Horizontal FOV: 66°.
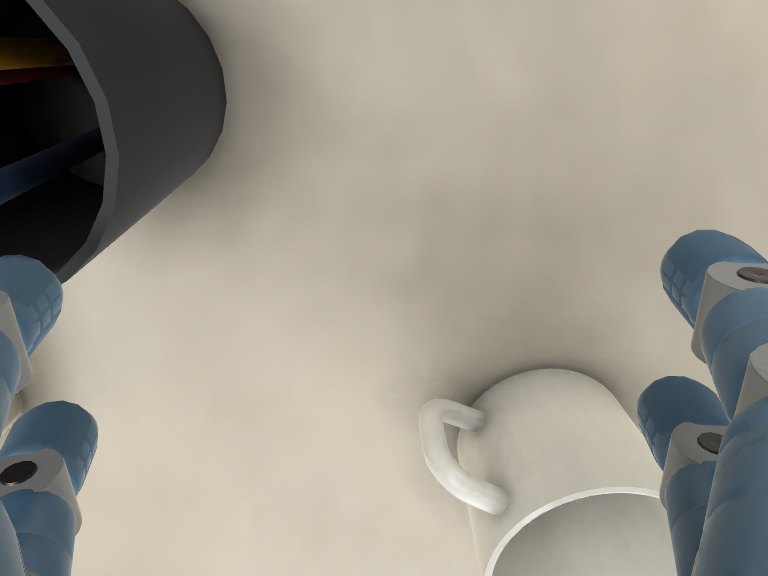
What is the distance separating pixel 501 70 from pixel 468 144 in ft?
0.11

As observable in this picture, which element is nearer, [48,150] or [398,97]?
[48,150]

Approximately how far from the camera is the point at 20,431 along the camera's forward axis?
0.13 meters

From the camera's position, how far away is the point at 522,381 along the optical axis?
0.975ft

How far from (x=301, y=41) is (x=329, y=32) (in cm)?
1.2

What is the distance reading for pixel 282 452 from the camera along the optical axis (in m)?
0.32

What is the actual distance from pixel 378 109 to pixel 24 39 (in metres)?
0.13

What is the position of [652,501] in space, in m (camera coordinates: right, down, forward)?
(0.131, 0.104, 0.286)

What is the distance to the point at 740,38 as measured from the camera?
0.806ft

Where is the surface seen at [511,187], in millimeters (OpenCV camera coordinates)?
(58, -46, 268)

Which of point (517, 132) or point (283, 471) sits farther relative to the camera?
point (283, 471)

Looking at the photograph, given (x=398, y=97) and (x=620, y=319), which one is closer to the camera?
(x=398, y=97)

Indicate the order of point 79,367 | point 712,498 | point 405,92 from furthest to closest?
point 79,367 → point 405,92 → point 712,498

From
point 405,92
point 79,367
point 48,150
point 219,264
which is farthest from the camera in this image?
point 79,367

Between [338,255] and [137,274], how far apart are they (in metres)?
0.10

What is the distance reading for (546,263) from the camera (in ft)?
0.93

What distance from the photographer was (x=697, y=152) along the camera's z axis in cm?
26.5

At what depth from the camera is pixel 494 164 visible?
26.4cm

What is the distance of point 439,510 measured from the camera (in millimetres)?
345

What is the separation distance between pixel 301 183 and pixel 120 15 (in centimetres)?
11.2

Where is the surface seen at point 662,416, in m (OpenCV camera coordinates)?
(0.062, 0.029, 0.131)

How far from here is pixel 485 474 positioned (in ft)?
0.87

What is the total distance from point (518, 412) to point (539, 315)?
0.05 metres
